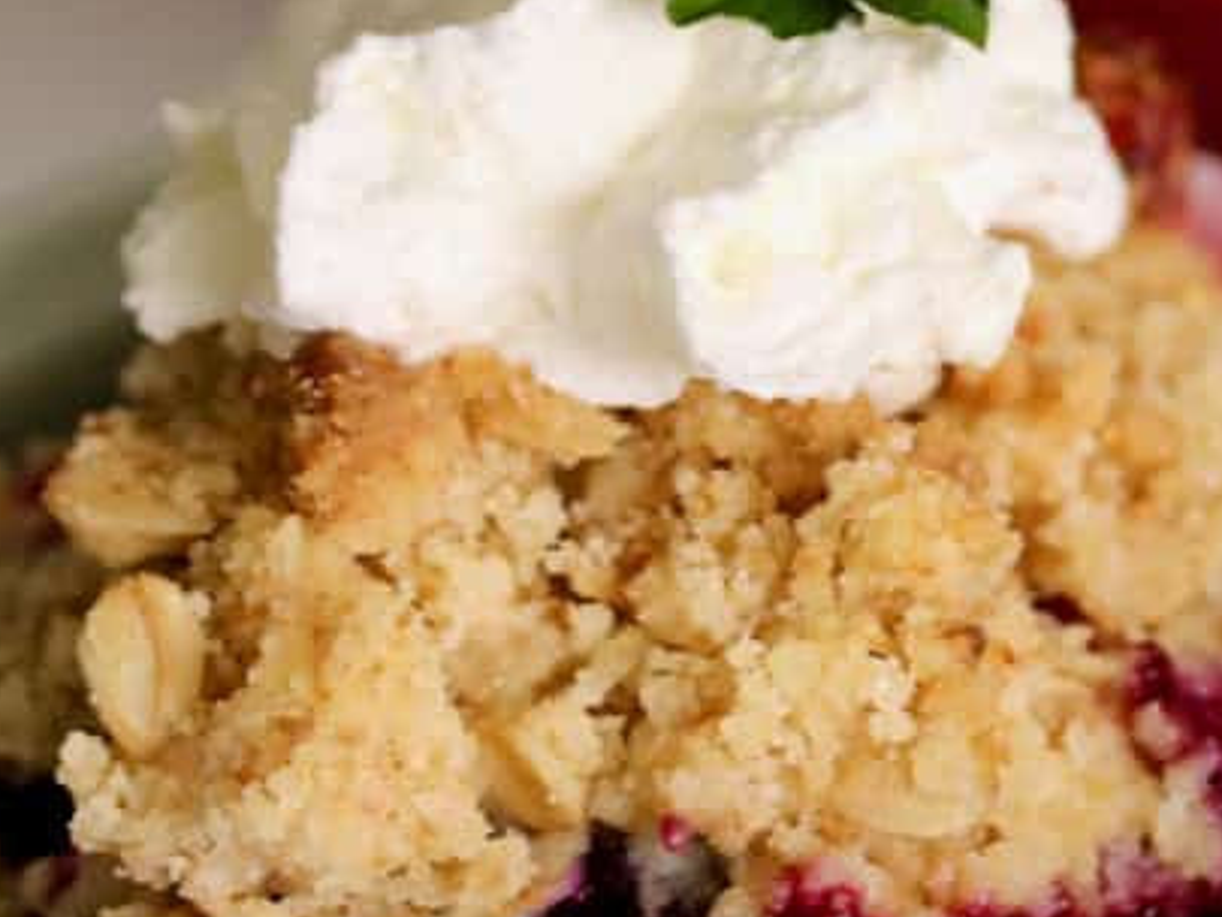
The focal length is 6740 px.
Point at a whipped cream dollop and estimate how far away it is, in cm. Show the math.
Location: (632, 161)
Edges: (182, 155), (1117, 167)
Size in pixels = sqrt((1117 - 182)^2 + (167 - 155)^2) = 935 px
True size ≈ 4.5 cm
Depth = focal length * true size / size in pixels = 6740 * 4.5 / 935 = 32.4 cm
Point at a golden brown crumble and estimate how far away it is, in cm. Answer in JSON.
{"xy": [568, 683], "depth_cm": 32.1}
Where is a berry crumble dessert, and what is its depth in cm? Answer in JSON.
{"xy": [668, 562], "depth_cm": 32.3}
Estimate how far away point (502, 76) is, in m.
0.324
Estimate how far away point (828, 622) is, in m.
0.320
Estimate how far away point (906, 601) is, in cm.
32.3
